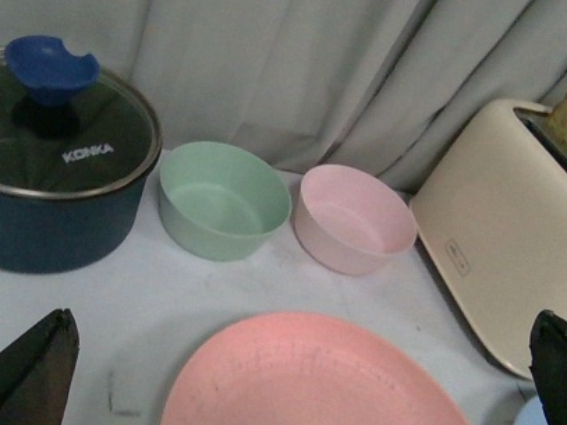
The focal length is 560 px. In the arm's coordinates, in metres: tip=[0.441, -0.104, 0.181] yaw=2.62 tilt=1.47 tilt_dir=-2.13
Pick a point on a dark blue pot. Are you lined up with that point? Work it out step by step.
Dark blue pot: at (27, 218)
Spot straight below the gripper: below the image
Error right in the image ≈ -0.088 m
Error up in the image ≈ 0.207 m
Image right, in the arm's axes = (cos(yaw), sin(yaw)) = (cos(2.62), sin(2.62)) = (-0.867, 0.498)
Image up, in the arm's axes = (-sin(yaw), cos(yaw)) = (-0.498, -0.867)
Move = error right × image right + error up × image up = -0.088 × (-0.867, 0.498) + 0.207 × (-0.498, -0.867) = (-0.027, -0.223) m
Target = tip + move = (0.441, -0.104) + (-0.027, -0.223) = (0.414, -0.327) m
Distance to move = √((-0.027)² + (-0.223)²) = 0.225 m
Lined up (within 0.02 m)? 0.225 ≥ 0.02, so no
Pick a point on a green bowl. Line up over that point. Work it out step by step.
Green bowl: at (222, 199)
Spot straight below the gripper: below the image
Error right in the image ≈ 0.056 m
Error up in the image ≈ 0.354 m
Image right, in the arm's axes = (cos(yaw), sin(yaw)) = (cos(2.62), sin(2.62)) = (-0.867, 0.498)
Image up, in the arm's axes = (-sin(yaw), cos(yaw)) = (-0.498, -0.867)
Move = error right × image right + error up × image up = 0.056 × (-0.867, 0.498) + 0.354 × (-0.498, -0.867) = (-0.225, -0.279) m
Target = tip + move = (0.441, -0.104) + (-0.225, -0.279) = (0.216, -0.383) m
Distance to move = √((-0.225)² + (-0.279)²) = 0.358 m
Lined up already (within 0.02 m)? 0.358 ≥ 0.02, so no
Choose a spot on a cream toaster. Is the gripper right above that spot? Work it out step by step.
Cream toaster: at (535, 245)
Spot straight below the gripper: below the image
Error right in the image ≈ 0.290 m
Error up in the image ≈ 0.267 m
Image right, in the arm's axes = (cos(yaw), sin(yaw)) = (cos(2.62), sin(2.62)) = (-0.867, 0.498)
Image up, in the arm's axes = (-sin(yaw), cos(yaw)) = (-0.498, -0.867)
Move = error right × image right + error up × image up = 0.290 × (-0.867, 0.498) + 0.267 × (-0.498, -0.867) = (-0.384, -0.087) m
Target = tip + move = (0.441, -0.104) + (-0.384, -0.087) = (0.057, -0.191) m
Distance to move = √((-0.384)² + (-0.087)²) = 0.394 m
Lined up (within 0.02 m)? 0.394 ≥ 0.02, so no
